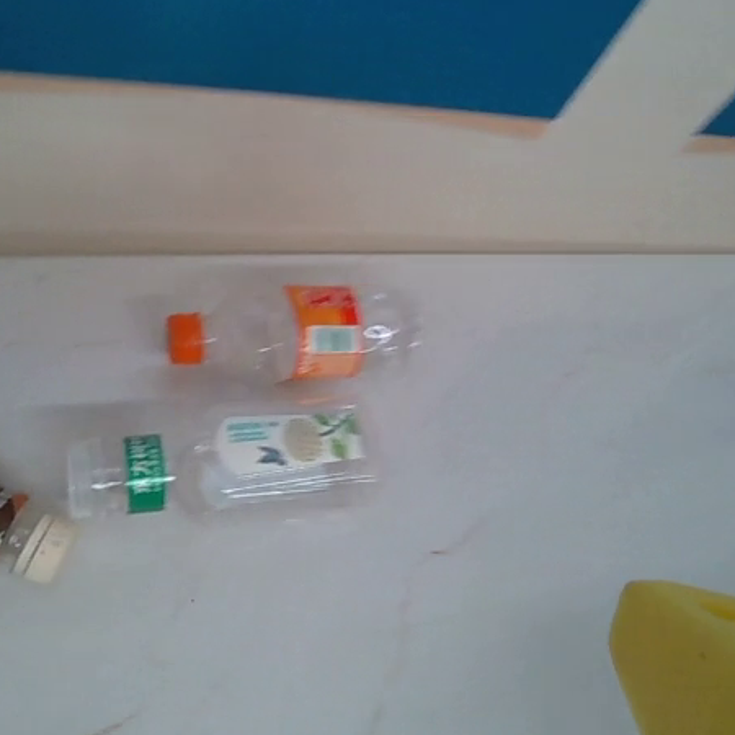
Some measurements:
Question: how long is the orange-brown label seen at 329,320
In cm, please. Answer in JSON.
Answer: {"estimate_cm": 5.6}

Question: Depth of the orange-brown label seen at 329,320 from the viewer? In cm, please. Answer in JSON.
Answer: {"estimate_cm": 38.1}

